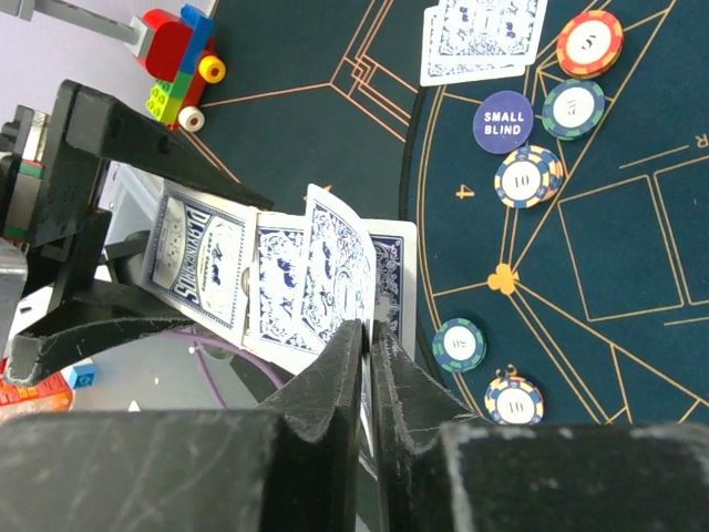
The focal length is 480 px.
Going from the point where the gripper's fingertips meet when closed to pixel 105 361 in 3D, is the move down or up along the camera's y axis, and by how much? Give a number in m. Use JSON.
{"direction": "down", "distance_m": 0.119}

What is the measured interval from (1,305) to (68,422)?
0.409ft

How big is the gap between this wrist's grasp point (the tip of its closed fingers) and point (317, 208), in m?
0.061

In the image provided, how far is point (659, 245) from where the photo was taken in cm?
30.8

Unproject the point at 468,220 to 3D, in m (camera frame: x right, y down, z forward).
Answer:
(0.092, -0.037, 0.388)

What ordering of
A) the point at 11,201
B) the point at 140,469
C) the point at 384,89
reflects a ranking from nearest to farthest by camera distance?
the point at 140,469
the point at 11,201
the point at 384,89

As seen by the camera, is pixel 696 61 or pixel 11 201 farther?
pixel 696 61

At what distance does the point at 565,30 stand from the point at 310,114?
0.826 feet

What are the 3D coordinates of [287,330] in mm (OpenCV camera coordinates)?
(-29, 28, 209)

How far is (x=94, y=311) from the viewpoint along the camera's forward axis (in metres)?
0.220

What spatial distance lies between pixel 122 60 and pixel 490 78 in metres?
0.466

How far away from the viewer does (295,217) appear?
0.203 meters

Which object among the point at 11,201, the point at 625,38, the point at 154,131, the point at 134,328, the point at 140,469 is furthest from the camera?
the point at 625,38

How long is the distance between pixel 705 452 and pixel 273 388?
522 mm

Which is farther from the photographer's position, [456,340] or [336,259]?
[456,340]

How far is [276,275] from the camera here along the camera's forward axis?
8.30 inches

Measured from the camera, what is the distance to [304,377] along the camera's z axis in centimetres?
9.7

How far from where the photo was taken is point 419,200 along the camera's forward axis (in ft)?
1.359

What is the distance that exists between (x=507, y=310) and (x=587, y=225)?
3.39 inches

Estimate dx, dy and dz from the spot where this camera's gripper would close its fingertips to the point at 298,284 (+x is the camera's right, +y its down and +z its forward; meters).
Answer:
(-0.026, -0.020, 0.056)

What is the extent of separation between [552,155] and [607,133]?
0.038 m

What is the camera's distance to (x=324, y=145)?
1.569 ft

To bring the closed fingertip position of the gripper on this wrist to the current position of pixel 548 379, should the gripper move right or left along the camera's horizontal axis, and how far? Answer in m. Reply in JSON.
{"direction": "right", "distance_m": 0.143}

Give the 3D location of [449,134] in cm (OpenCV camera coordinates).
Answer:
(7.8, -10.8, 39.5)

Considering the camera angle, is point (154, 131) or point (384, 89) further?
point (384, 89)

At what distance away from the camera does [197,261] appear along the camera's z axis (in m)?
0.240

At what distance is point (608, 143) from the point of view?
324mm
